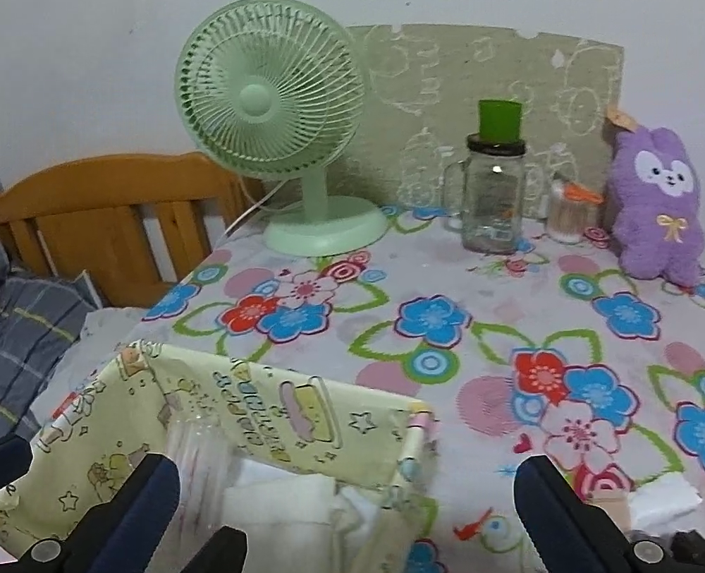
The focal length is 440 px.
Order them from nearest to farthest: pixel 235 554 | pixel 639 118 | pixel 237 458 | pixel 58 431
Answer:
pixel 235 554 → pixel 58 431 → pixel 237 458 → pixel 639 118

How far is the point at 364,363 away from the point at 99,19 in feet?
2.656

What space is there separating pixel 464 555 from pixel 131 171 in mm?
822

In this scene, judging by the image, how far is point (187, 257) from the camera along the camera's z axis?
0.829m

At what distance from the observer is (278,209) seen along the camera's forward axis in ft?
2.106

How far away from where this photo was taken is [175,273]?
2.836 ft

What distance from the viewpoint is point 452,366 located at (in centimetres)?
36.1

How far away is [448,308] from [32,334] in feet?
2.756

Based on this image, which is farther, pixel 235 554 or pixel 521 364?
pixel 521 364

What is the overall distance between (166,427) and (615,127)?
64.9 cm

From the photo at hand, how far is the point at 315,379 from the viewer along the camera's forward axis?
0.220 metres

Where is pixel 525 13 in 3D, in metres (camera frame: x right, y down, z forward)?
(0.233, -0.381, 0.475)

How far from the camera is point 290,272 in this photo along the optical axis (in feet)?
1.723

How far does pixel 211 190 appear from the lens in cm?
72.2

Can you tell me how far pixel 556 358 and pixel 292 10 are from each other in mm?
418

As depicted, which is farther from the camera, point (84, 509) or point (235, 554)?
point (84, 509)

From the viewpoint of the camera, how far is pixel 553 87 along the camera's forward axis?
0.520 meters

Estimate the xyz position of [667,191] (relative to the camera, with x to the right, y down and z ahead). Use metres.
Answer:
(0.394, -0.133, 0.434)

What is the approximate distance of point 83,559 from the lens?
0.059 metres

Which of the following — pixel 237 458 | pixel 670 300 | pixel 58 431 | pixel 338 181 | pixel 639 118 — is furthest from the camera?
pixel 338 181

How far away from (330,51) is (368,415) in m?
0.354

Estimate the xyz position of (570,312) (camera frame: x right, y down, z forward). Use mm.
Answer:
(229, 22, 416)

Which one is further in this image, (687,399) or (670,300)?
(670,300)
